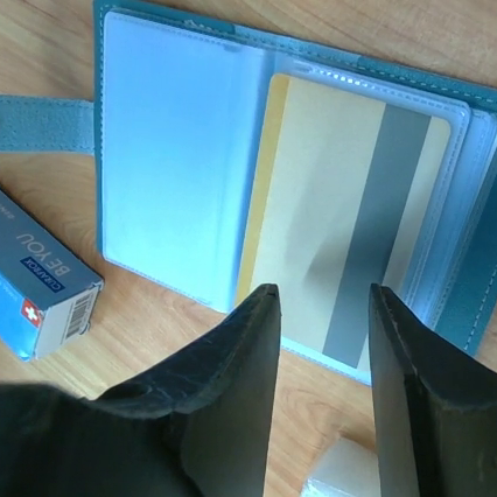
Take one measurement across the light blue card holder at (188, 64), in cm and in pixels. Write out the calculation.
Physical span ≈ 9.9 cm
Opposite edges: (207, 305), (274, 34)
Span in the image = √((274 − 207)² + (305 − 34)²) = 279 px
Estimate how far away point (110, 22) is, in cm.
16.4
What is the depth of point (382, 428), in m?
0.103
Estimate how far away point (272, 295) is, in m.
0.136
